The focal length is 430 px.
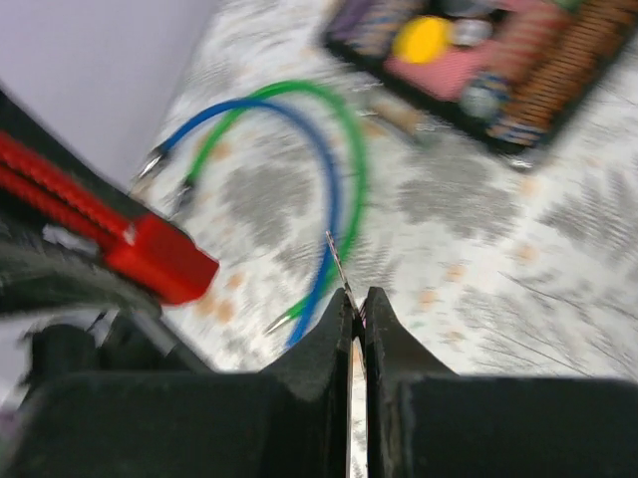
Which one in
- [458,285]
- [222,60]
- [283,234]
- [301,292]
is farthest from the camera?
[222,60]

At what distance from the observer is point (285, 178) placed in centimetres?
52.2

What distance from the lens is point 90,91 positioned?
2.314ft

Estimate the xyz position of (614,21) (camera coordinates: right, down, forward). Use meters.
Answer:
(0.225, -0.166, 0.305)

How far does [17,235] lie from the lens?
14.5cm

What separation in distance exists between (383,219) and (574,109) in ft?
0.635

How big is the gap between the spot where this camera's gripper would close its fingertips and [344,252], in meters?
0.299

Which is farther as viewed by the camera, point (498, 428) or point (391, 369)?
point (391, 369)

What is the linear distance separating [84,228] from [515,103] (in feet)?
1.045

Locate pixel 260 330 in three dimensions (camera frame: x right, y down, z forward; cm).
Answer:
(-6.4, 10.2, 49.1)

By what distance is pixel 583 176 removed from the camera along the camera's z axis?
32.7 cm

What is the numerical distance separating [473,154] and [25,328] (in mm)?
489

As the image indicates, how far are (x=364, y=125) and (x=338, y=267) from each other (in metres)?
0.157

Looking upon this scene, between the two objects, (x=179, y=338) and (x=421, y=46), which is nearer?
(x=421, y=46)

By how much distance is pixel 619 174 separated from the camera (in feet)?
1.024

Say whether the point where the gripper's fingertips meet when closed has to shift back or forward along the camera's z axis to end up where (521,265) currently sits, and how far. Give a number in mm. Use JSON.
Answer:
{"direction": "forward", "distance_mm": 192}

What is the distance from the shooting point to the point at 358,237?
17.40 inches

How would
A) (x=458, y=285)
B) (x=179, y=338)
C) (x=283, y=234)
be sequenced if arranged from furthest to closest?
1. (x=179, y=338)
2. (x=283, y=234)
3. (x=458, y=285)

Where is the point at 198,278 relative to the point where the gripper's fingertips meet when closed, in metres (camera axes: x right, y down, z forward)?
(-0.057, -0.006, 0.010)

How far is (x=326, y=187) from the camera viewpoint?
1.582ft

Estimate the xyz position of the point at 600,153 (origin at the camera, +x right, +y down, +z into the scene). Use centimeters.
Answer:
(22.5, -6.9, 32.3)

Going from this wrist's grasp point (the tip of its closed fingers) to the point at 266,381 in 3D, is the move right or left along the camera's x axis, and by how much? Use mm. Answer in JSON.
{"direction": "left", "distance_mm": 18}

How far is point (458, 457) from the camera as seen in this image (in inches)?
1.15

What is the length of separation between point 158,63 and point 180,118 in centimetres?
14.5

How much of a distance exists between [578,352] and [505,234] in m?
0.108

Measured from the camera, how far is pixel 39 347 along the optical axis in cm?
47.2

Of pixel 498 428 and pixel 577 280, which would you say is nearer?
pixel 498 428
